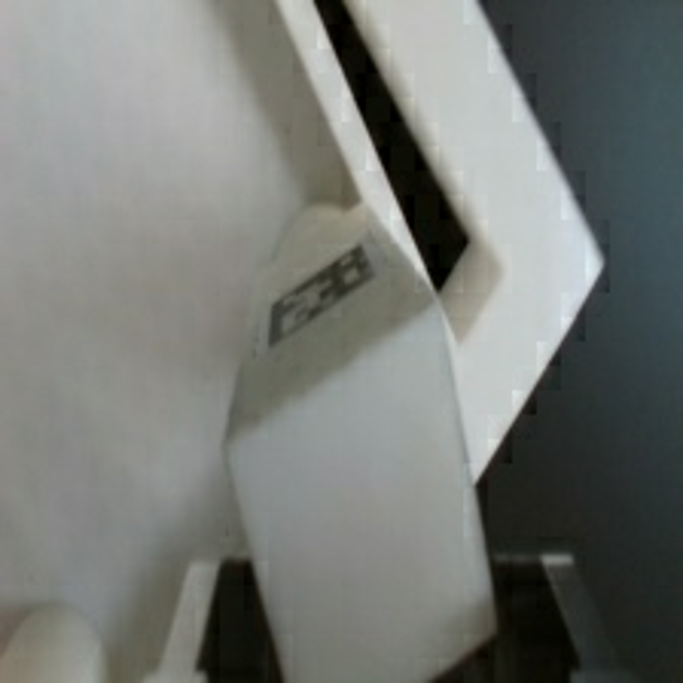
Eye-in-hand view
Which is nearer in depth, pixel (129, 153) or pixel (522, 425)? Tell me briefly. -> Pixel (129, 153) is in front.
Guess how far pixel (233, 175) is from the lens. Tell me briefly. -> Roughly 14.4 cm.
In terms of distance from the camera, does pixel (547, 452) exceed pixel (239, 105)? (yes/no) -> Yes.
